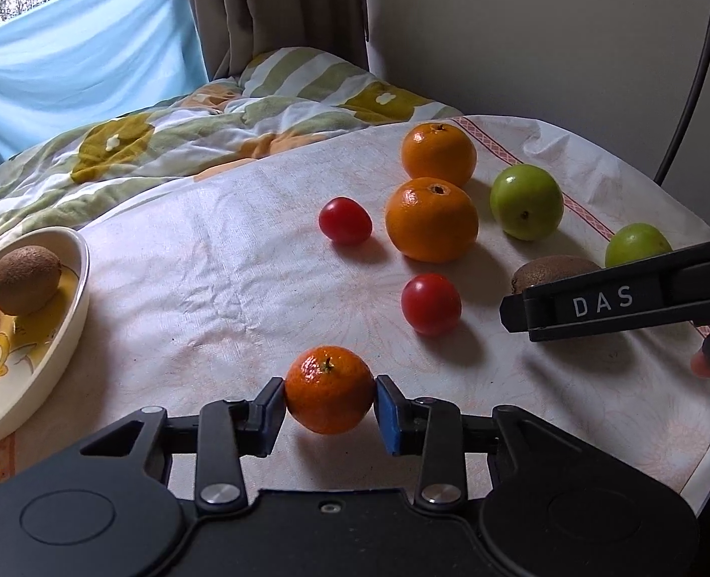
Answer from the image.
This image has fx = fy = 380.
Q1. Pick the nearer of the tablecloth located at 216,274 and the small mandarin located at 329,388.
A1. small mandarin

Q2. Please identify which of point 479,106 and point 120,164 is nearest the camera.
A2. point 120,164

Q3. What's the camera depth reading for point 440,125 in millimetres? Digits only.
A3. 272

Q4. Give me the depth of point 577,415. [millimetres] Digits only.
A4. 163

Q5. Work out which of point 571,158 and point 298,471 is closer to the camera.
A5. point 298,471

